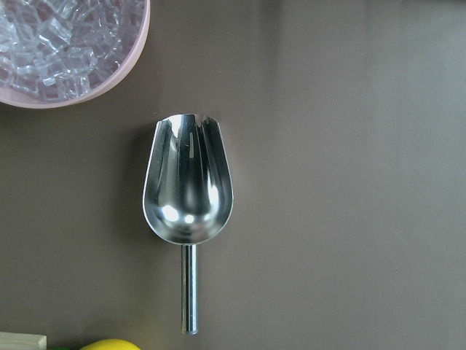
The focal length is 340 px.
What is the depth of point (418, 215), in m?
0.410
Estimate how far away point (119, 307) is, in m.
0.411
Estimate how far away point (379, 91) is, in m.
0.399
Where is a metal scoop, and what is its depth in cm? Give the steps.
Position in the image: (188, 193)
Endpoints: (145, 216), (220, 229)
Apparent size = sqrt((220 - 145)^2 + (229 - 216)^2) = 76 px
Real size: about 8.1 cm
Distance from the camera = focal length * real size / apparent size = 340 * 8.1 / 76 = 36.2 cm
